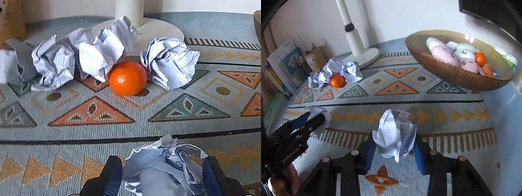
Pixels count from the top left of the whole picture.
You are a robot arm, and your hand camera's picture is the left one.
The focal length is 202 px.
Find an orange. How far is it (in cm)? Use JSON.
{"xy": [127, 78], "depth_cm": 20.0}
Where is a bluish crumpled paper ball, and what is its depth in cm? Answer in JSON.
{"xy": [166, 188], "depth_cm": 10.8}
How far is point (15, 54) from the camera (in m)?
0.190
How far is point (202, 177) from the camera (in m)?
0.109
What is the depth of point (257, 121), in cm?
20.5
